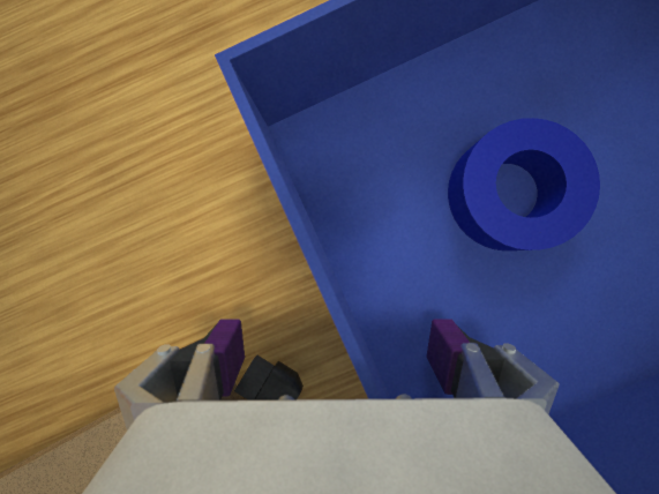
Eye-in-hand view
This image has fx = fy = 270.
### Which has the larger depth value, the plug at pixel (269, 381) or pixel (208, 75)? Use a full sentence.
Of the plug at pixel (269, 381) and pixel (208, 75), the more distant from the viewpoint is pixel (208, 75).

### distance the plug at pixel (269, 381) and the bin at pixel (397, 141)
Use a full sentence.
The segment joining the plug at pixel (269, 381) and the bin at pixel (397, 141) has a length of 14.2 cm.

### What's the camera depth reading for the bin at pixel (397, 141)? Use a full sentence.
From where the picture was taken, the bin at pixel (397, 141) is about 14.8 cm away.

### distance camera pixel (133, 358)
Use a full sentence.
The distance from the camera to pixel (133, 358) comes out to 15.4 cm.

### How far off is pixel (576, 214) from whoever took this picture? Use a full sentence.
The estimated depth of pixel (576, 214) from the camera is 12.3 cm.

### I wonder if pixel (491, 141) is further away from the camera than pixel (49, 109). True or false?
False.

